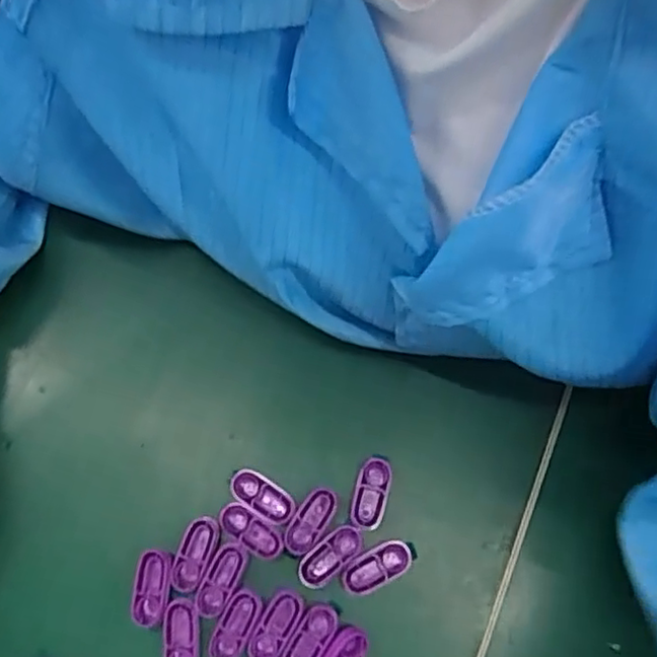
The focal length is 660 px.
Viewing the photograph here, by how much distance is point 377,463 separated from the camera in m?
0.330

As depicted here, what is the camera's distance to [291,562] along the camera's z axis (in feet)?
1.032

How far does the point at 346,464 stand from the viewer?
1.098ft

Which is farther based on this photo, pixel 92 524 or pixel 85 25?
pixel 92 524

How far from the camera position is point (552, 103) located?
0.217 metres

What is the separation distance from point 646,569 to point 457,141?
0.589 feet

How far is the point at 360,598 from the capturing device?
31.1cm

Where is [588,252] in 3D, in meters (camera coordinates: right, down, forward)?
(0.093, -0.027, 0.237)

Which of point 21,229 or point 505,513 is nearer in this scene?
point 505,513

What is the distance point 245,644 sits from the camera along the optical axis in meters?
0.304

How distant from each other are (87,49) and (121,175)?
8.3cm

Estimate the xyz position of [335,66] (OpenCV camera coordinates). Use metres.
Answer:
(0.002, -0.091, 0.230)

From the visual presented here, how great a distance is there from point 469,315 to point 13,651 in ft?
0.841

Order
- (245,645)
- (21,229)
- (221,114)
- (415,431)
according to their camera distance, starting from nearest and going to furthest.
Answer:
(221,114)
(245,645)
(415,431)
(21,229)

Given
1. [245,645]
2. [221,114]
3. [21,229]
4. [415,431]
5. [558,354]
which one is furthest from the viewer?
[21,229]

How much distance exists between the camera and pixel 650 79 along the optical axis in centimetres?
19.2

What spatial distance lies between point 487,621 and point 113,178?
279mm

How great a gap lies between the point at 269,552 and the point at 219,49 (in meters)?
0.221

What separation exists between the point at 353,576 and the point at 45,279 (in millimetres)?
230

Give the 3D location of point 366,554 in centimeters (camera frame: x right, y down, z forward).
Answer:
(1.8, 10.7, 31.5)

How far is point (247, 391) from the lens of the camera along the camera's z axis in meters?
0.347

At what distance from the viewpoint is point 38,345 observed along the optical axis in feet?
1.173

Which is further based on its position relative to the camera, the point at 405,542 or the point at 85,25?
the point at 405,542
